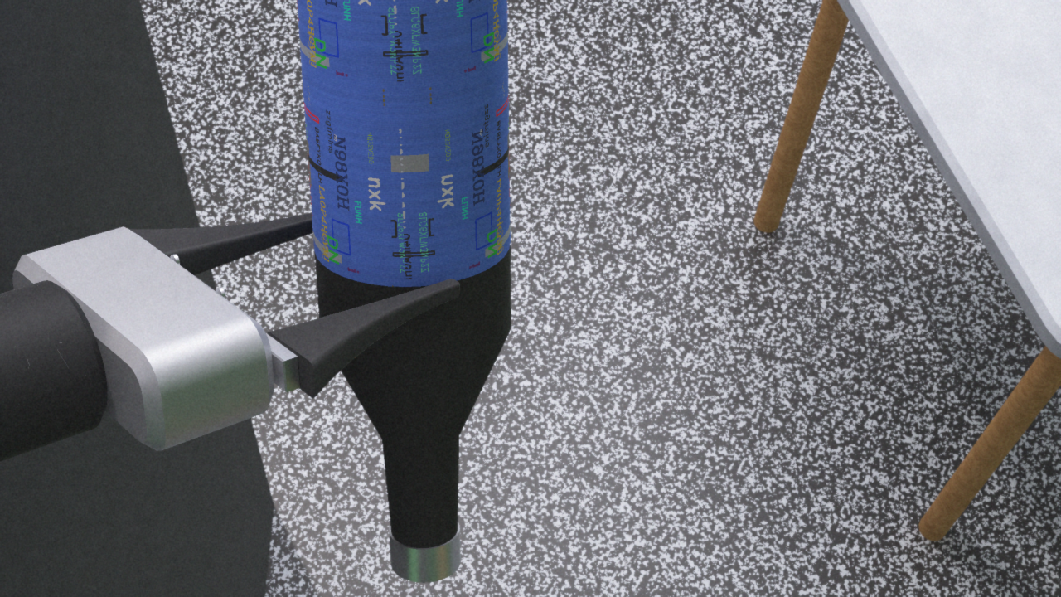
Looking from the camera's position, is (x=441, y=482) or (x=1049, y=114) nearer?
(x=441, y=482)

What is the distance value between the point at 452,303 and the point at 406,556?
13.4cm

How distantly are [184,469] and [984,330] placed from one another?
97.6cm

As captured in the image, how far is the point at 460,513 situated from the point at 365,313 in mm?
1143

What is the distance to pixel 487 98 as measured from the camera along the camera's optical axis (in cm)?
62.5

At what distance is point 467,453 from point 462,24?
46.86 inches

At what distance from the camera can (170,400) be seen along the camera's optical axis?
0.562 metres

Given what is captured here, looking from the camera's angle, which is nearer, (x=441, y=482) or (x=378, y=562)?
(x=441, y=482)

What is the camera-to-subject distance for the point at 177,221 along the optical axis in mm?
1137

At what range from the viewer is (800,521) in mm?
1748

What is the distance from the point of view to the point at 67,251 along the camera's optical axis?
628 mm

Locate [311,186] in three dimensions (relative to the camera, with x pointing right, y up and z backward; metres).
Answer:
(-0.082, 0.042, -0.652)

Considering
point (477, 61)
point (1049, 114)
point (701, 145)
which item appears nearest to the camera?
point (477, 61)

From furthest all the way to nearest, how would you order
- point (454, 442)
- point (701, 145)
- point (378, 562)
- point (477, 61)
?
point (701, 145), point (378, 562), point (454, 442), point (477, 61)

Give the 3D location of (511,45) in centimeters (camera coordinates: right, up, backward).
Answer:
(-2.1, 29.1, -199.4)

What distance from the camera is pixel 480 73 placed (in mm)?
617

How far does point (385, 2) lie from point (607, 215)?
51.69 inches

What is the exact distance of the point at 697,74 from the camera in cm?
198.6

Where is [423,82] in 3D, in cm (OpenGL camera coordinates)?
(-3.7, 7.5, -60.6)

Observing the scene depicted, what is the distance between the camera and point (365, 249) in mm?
638

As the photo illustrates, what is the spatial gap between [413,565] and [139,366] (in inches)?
8.08

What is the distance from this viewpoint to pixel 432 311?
2.124 ft

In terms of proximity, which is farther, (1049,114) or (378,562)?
(378,562)
